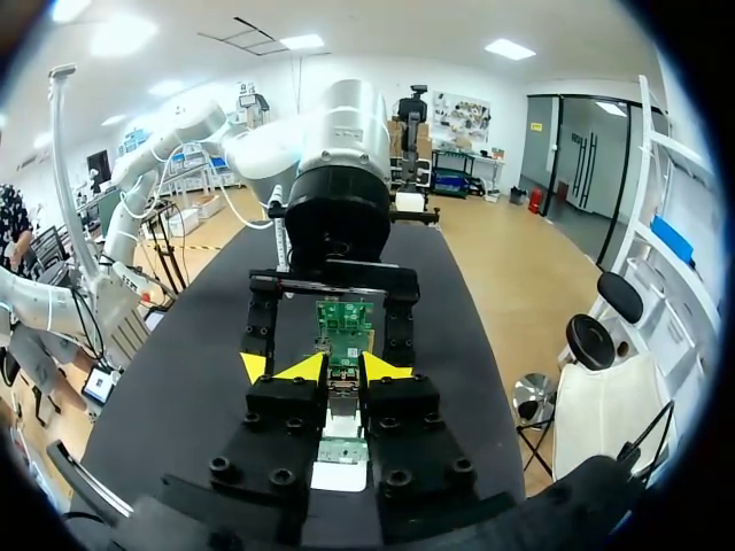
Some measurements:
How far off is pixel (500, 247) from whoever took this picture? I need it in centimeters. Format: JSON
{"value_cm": 221.1}

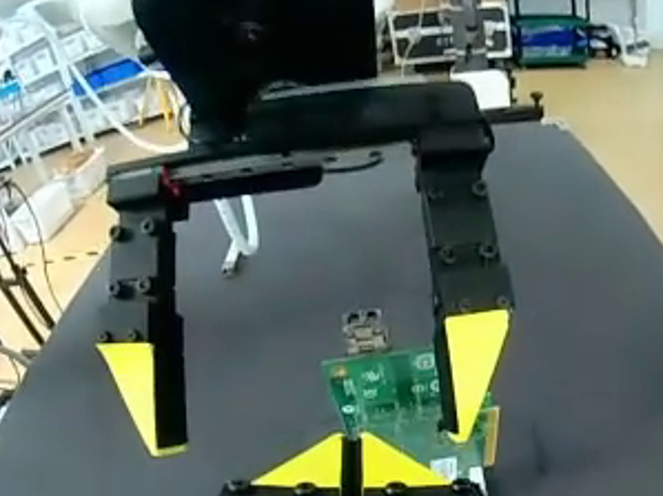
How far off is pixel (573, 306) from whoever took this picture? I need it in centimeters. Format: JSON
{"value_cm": 35.3}

